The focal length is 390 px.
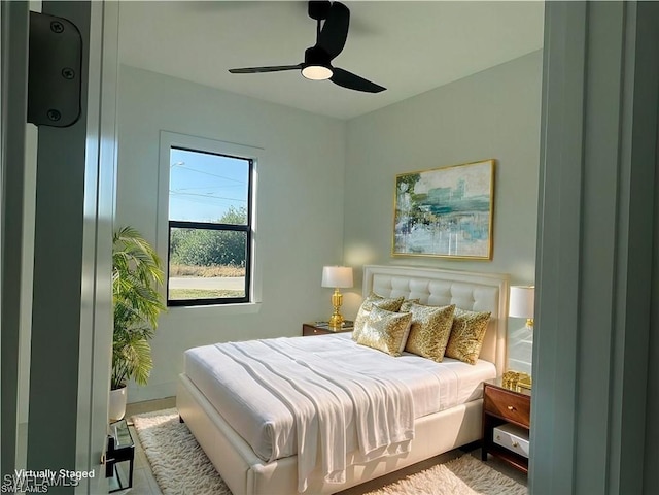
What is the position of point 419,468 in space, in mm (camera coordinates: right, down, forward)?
(612, 1499, 2646)

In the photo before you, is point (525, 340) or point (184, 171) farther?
point (184, 171)

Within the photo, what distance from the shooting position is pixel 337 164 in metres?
4.91

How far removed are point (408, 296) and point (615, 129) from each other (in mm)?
3306

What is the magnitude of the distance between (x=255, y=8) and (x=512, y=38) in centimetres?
185

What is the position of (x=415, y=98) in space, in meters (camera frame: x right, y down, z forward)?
(0.89, -1.55, 4.05)

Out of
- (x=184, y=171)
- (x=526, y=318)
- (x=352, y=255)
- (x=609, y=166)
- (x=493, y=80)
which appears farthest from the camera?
(x=352, y=255)

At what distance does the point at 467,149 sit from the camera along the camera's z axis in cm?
356

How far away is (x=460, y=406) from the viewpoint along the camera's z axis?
2.74m

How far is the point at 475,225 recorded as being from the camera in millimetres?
3459

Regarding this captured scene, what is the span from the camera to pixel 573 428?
69 cm

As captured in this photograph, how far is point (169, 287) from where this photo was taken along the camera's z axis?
12.7 ft

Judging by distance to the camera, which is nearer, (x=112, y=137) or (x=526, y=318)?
(x=112, y=137)

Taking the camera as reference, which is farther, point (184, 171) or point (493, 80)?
point (184, 171)

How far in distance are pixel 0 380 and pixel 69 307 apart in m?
0.09

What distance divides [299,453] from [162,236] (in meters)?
2.53

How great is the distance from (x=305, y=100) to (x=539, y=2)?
2.42 metres

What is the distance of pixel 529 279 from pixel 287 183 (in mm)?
2706

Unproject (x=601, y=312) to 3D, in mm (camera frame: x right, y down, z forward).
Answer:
(465, 112, 665)

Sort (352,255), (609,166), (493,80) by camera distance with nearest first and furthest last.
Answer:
(609,166), (493,80), (352,255)

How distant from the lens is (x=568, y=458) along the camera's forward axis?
0.70 meters

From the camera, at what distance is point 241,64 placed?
3.40 metres

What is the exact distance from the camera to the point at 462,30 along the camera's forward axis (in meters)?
2.75
